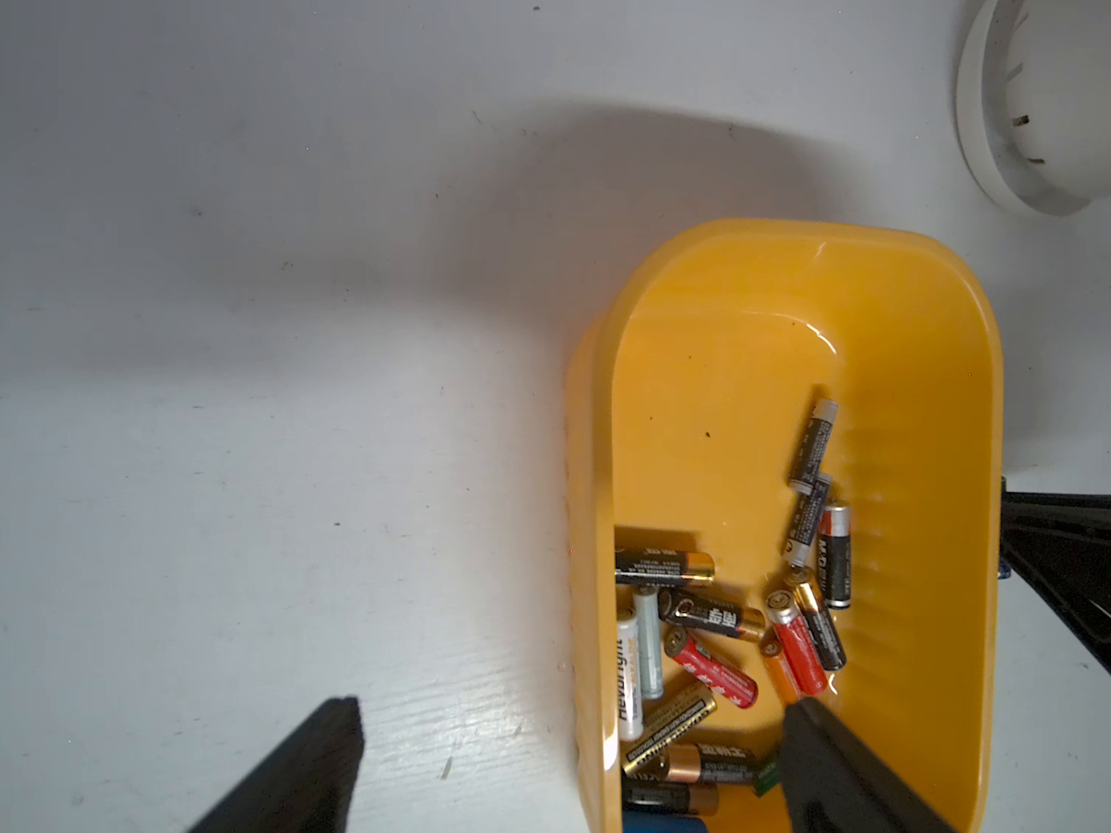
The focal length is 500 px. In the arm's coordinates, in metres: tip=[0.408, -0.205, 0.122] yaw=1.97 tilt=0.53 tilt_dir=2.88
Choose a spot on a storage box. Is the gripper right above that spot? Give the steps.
Storage box: at (946, 323)
Going straight down, the gripper lands at: (481, 560)
Offset right in the image ≈ 0.167 m
Offset up in the image ≈ 0.085 m
Image right, in the arm's axes = (cos(yaw), sin(yaw)) = (cos(1.97), sin(1.97)) = (-0.389, 0.921)
Image up, in the arm's axes = (-sin(yaw), cos(yaw)) = (-0.921, -0.389)
Move = offset right × image right + offset up × image up = 0.167 × (-0.389, 0.921) + 0.085 × (-0.921, -0.389) = (-0.143, 0.121) m
New position = tip + move = (0.408, -0.205) + (-0.143, 0.121) = (0.265, -0.084) m
Distance to move = √((-0.143)² + 0.121²) = 0.187 m
Lined up (within 0.02 m)? 0.187 ≥ 0.02, so no
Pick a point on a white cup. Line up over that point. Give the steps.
White cup: at (1008, 138)
Going straight down, the gripper lands at: (481, 560)
Offset right in the image ≈ 0.250 m
Offset up in the image ≈ 0.176 m
Image right, in the arm's axes = (cos(yaw), sin(yaw)) = (cos(1.97), sin(1.97)) = (-0.389, 0.921)
Image up, in the arm's axes = (-sin(yaw), cos(yaw)) = (-0.921, -0.389)
Move = offset right × image right + offset up × image up = 0.250 × (-0.389, 0.921) + 0.176 × (-0.921, -0.389) = (-0.259, 0.162) m
New position = tip + move = (0.408, -0.205) + (-0.259, 0.162) = (0.149, -0.043) m
Distance to move = √((-0.259)² + 0.162²) = 0.305 m
Lined up to begin with (within 0.02 m)? 0.305 ≥ 0.02, so no
